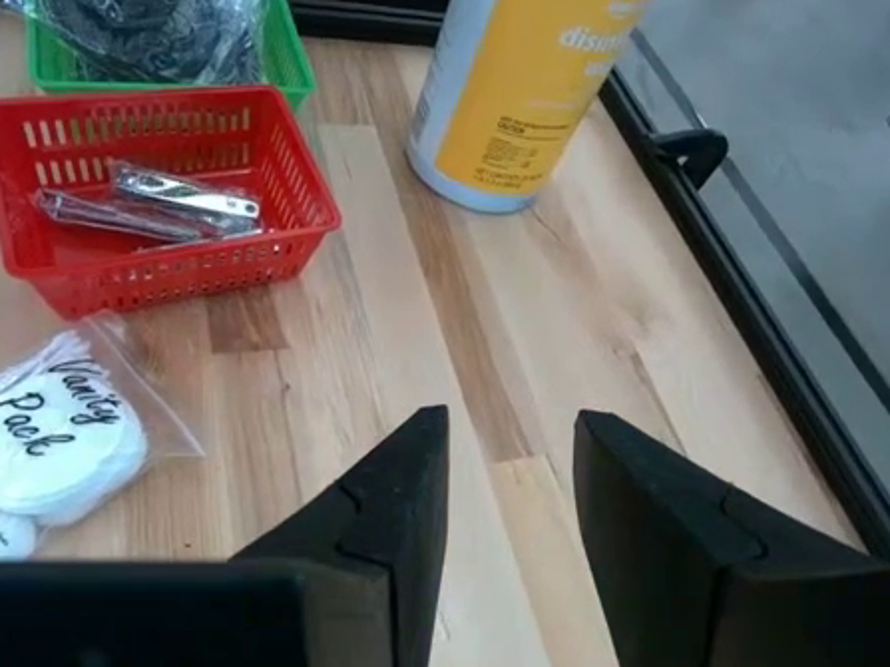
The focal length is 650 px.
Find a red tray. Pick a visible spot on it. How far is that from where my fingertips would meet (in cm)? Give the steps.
Where the fingertips would meet: at (512, 430), depth ≈ 10.9 cm
Red tray: at (218, 136), depth ≈ 38.7 cm
Ahead = object depth - fingertip depth = 38.7 - 10.9 = 27.8 cm
Right of the fingertips ≈ -15.0 cm
Down from the fingertips ≈ -12.9 cm
Total distance = √(ahead² + right² + down²) = √(27.8² + (-15.0)² + (-12.9)²) = 34.1 cm
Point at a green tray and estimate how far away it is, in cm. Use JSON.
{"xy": [48, 56], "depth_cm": 36.1}
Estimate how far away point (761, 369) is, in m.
0.451
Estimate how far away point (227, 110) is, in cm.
37.8
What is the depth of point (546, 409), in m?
0.381
